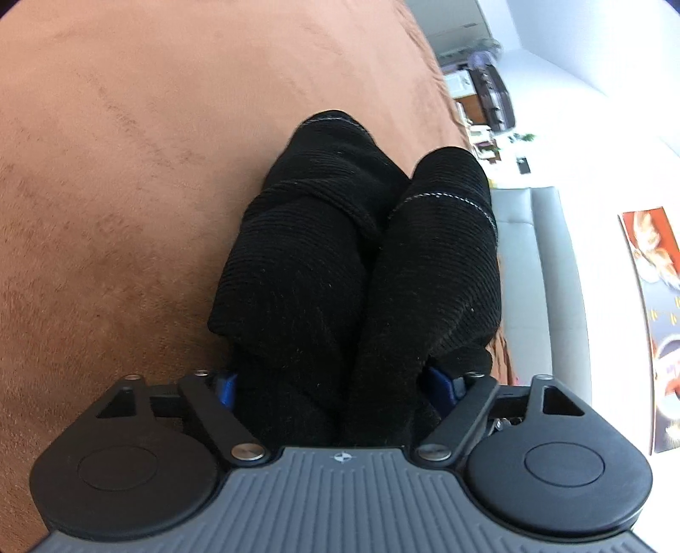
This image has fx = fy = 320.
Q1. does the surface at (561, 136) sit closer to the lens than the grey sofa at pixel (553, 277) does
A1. no

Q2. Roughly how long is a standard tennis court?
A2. A standard tennis court is about 23.8 metres long.

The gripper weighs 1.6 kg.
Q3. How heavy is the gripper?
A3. 1.6 kg

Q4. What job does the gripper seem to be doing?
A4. Handling or folding a piece of clothing

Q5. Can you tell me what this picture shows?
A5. A gripper is holding a bundle of black ribbed cloth over a brown fabric surface, with a bright room in the background.

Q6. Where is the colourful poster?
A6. It is on the white wall, to the right of the grey padded furniture.

